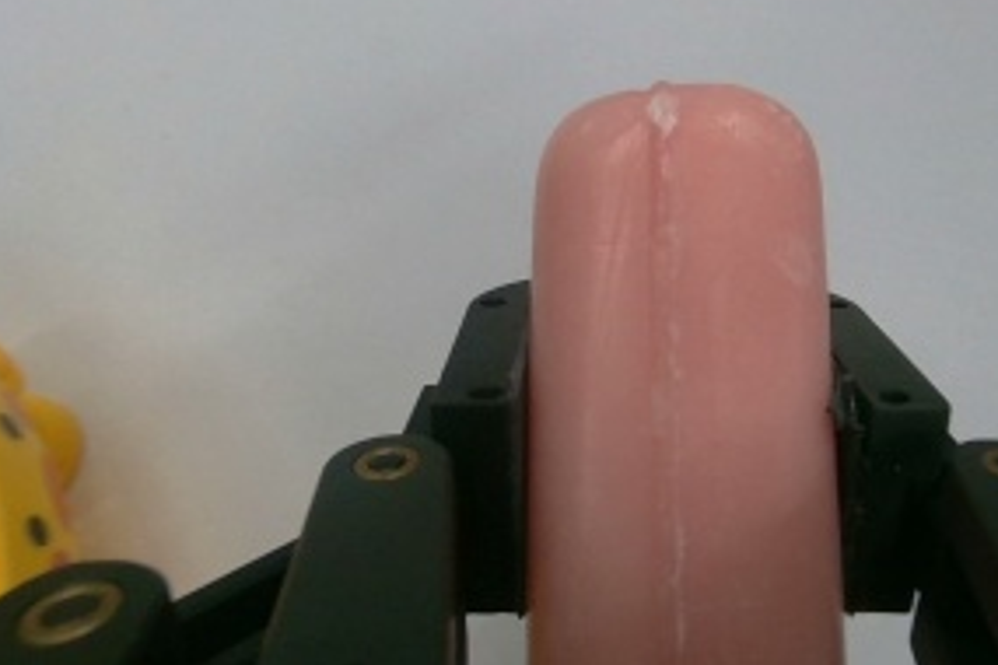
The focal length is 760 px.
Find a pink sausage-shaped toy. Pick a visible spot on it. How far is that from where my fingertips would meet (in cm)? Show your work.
Where the fingertips would meet: pixel (643, 331), depth ≈ 10.8 cm
Pink sausage-shaped toy: pixel (684, 593), depth ≈ 7.2 cm
Ahead = object depth - fingertip depth = 7.2 - 10.8 = -3.6 cm
Right of the fingertips ≈ 0.2 cm
Down from the fingertips ≈ 2.6 cm
Straight-line distance = √(ahead² + right² + down²) = √((-3.6)² + 0.2² + 2.6²) = 4.4 cm
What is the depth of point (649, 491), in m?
0.074
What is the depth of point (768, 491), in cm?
7.4
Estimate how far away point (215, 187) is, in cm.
20.9
